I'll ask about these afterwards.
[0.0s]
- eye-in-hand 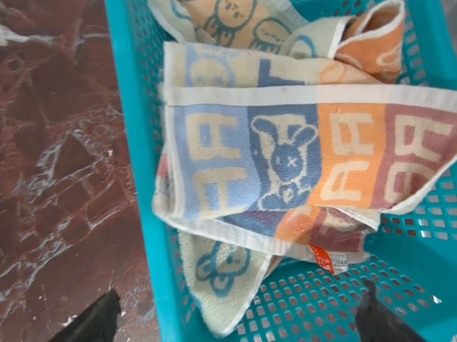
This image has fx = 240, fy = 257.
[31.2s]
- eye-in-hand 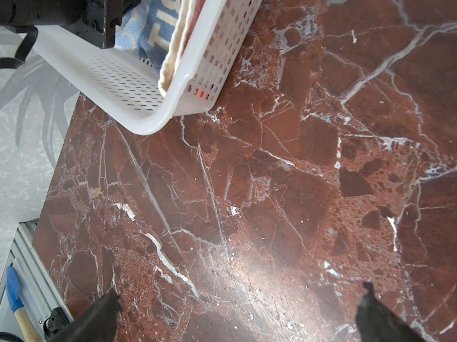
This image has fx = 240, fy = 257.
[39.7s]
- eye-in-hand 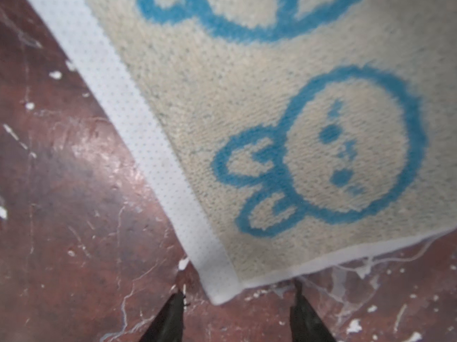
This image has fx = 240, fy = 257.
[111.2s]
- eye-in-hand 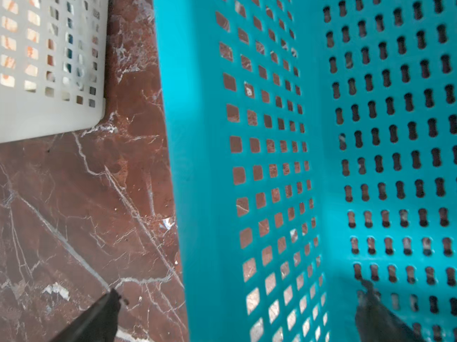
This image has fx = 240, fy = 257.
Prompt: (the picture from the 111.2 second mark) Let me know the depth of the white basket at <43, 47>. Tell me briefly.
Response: It's 166 mm away.

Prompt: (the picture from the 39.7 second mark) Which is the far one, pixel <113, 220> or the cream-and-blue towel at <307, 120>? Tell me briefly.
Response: Pixel <113, 220> is farther.

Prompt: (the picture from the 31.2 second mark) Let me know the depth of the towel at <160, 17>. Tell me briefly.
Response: The camera is 298 mm from the towel at <160, 17>.

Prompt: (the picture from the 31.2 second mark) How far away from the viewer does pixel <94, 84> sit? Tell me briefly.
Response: It's about 247 mm away.

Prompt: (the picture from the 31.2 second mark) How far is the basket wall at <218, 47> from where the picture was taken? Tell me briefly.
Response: 220 mm or so.

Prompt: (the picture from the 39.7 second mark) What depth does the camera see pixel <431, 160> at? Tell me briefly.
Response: Looks like 76 mm.

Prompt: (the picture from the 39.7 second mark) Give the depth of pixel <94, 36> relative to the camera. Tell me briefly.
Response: Depth: 70 mm.

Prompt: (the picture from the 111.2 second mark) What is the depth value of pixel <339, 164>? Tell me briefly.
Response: It's 149 mm away.

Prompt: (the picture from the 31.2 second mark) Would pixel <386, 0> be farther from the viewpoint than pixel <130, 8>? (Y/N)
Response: N

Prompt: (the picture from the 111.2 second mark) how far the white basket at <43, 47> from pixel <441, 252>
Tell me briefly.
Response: Best guess: 275 mm.

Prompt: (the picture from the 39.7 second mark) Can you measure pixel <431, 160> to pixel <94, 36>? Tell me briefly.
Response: The distance is about 110 mm.

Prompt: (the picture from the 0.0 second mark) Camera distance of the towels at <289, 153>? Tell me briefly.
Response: Approximately 201 mm.

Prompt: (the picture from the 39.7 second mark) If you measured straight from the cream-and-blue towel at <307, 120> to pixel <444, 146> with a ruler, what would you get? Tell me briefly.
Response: Around 44 mm, point to point.

